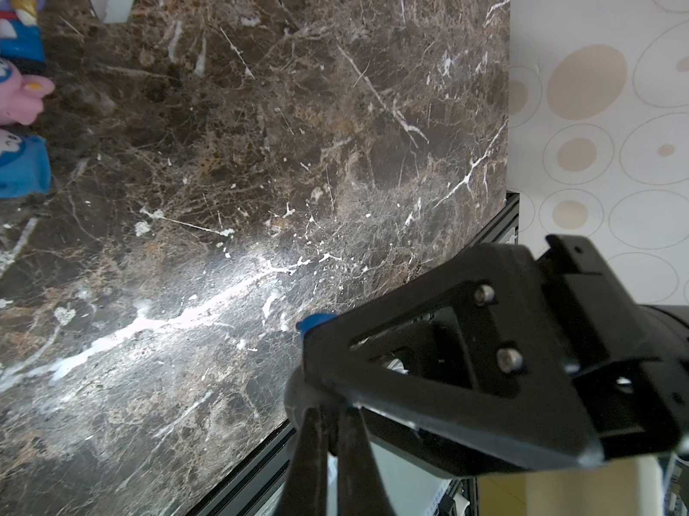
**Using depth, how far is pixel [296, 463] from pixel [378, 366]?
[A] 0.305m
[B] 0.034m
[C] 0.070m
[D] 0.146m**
B

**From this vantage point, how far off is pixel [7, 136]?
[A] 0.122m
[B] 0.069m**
A

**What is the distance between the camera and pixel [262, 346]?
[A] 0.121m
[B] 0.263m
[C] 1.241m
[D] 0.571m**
B

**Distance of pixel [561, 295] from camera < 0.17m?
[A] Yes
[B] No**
A

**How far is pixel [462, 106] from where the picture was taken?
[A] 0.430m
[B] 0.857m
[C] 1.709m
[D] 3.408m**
A

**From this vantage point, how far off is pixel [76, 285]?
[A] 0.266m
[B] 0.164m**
B

